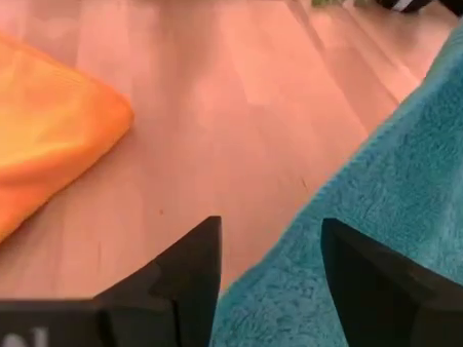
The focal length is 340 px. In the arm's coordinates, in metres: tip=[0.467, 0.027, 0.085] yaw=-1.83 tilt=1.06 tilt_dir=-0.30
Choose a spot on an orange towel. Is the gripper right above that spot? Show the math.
Orange towel: pixel (21, 121)
Where the gripper would land: (247, 325)
Offset right in the picture: about -0.150 m
Offset up in the picture: about 0.108 m
Picture right, in the arm's axes = (cos(yaw), sin(yaw)) = (cos(-1.83), sin(-1.83)) = (-0.256, -0.967)
Picture up, in the arm's axes = (-sin(yaw), cos(yaw)) = (0.967, -0.256)
Move = offset right * picture right + offset up * picture up = -0.150 * (-0.256, -0.967) + 0.108 * (0.967, -0.256) = (0.143, 0.117) m
Goal = tip + move = (0.467, 0.027) + (0.143, 0.117) = (0.610, 0.144) m
Length of the move = sqrt(0.143^2 + 0.117^2) = 0.185 m
Lined up (within 0.02 m)? 0.185 >= 0.02, so no
